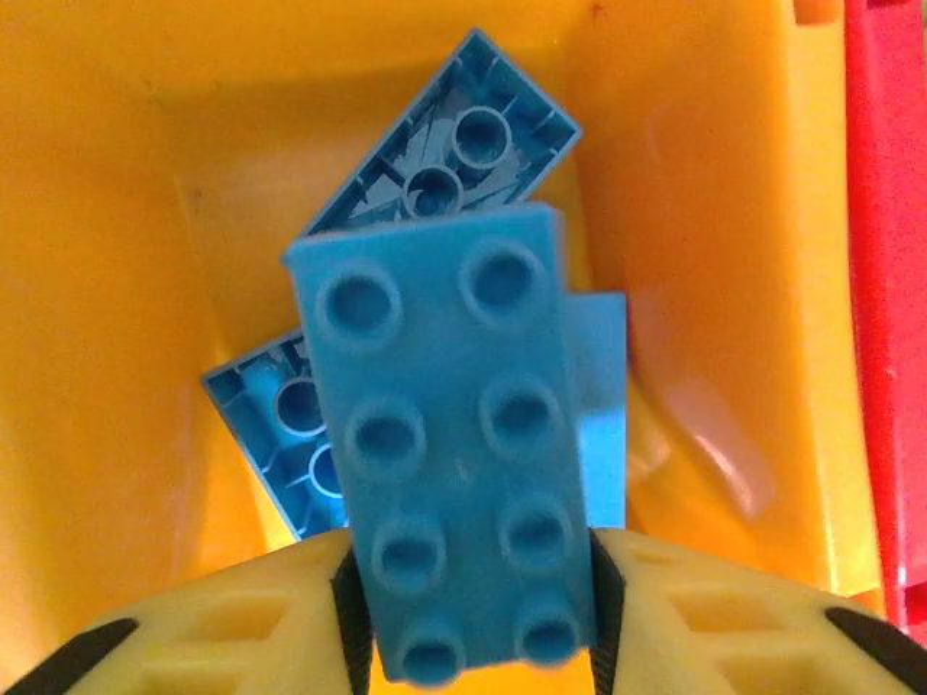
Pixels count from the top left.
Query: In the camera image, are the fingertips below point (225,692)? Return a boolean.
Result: False.
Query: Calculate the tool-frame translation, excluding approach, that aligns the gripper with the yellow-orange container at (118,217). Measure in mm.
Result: It's 63 millimeters to the left and 50 millimeters up.
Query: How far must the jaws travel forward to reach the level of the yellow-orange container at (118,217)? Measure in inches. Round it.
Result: 1 inch more.
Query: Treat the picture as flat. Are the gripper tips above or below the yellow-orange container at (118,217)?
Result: In the picture, the gripper tips are below the yellow-orange container at (118,217).
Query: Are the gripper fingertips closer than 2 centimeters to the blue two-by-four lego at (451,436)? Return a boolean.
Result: false
